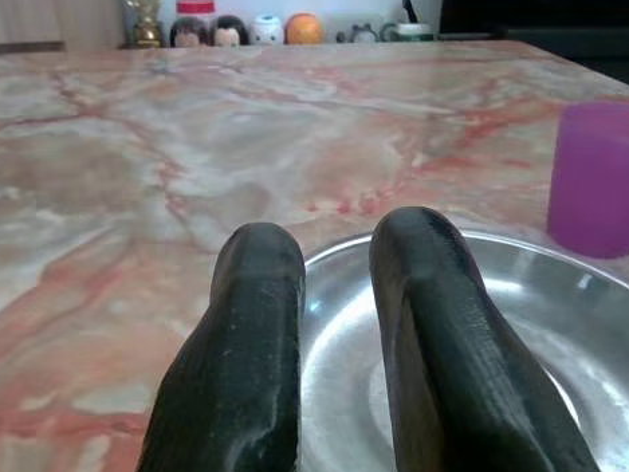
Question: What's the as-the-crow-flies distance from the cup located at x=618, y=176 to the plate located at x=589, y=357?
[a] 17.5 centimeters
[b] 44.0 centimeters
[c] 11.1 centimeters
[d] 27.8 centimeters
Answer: c

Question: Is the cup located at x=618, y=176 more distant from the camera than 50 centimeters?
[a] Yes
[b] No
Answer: b

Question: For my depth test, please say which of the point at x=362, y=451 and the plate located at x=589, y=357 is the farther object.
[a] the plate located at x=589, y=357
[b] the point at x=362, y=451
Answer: a

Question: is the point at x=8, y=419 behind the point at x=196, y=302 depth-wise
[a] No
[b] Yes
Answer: a

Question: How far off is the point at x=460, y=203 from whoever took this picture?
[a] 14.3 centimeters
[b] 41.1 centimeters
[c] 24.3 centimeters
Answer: b

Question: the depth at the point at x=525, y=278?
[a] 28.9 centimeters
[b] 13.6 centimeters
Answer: a

